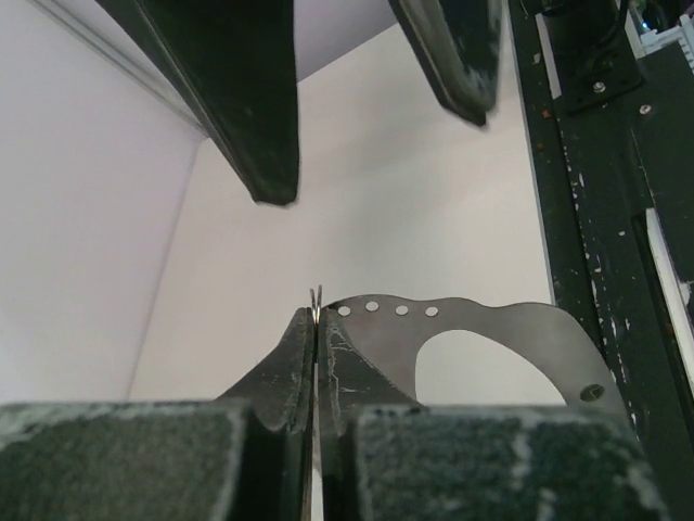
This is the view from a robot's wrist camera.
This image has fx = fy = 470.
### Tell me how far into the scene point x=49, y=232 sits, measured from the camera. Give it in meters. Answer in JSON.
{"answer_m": 0.75}

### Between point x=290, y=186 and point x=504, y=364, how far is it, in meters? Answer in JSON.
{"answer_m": 0.36}

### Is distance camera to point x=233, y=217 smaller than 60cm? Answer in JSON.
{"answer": false}

